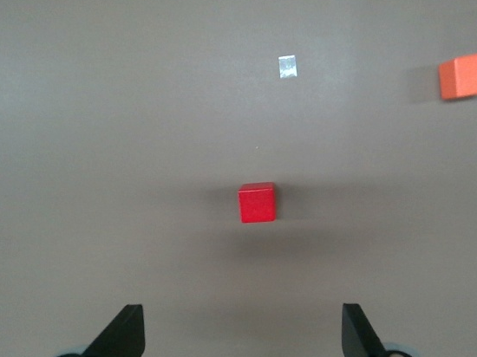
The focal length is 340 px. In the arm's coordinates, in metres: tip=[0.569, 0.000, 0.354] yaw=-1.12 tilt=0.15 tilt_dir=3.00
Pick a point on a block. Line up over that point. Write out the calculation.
Block: pixel (467, 76)
Where the gripper would land: (277, 175)
Offset right in the picture ≈ 0.248 m
Offset up in the picture ≈ 0.139 m
Picture right, in the arm's axes = (cos(yaw), sin(yaw)) = (cos(-1.12), sin(-1.12)) = (0.436, -0.900)
Picture up, in the arm's axes = (-sin(yaw), cos(yaw)) = (0.900, 0.436)
Move = offset right × picture right + offset up × picture up = 0.248 × (0.436, -0.900) + 0.139 × (0.900, 0.436) = (0.233, -0.163) m
New position = tip + move = (0.569, 0.000) + (0.233, -0.163) = (0.802, -0.163) m
Distance to move = √(0.233² + (-0.163)²) = 0.284 m
Lined up before the move (within 0.02 m)? 0.284 ≥ 0.02, so no
